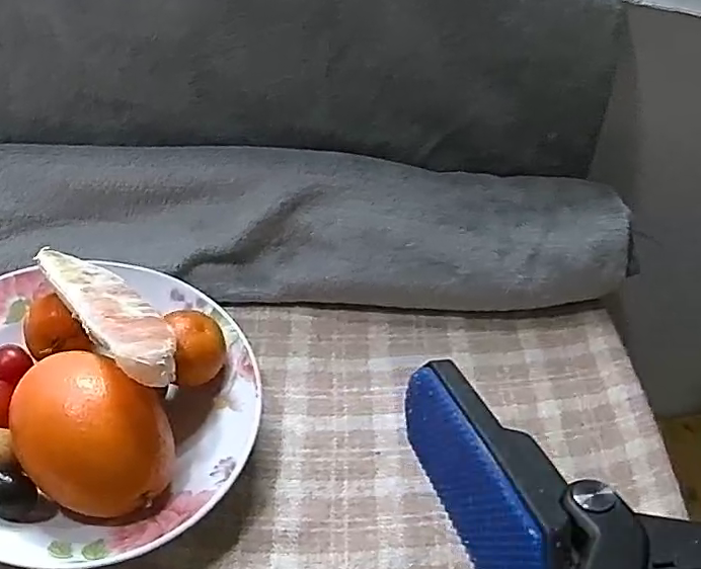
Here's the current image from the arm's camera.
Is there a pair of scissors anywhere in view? No, there isn't.
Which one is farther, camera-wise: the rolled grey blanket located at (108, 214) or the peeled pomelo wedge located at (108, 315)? rolled grey blanket
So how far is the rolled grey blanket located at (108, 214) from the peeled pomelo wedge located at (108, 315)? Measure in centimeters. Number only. 11.2
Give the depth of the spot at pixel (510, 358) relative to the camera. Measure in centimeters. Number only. 36.7
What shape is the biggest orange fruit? It is round, like a slightly elongated ball.
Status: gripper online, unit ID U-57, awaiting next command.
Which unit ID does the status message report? U-57
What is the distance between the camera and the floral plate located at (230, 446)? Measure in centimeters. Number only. 26.3
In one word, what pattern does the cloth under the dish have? Plaid
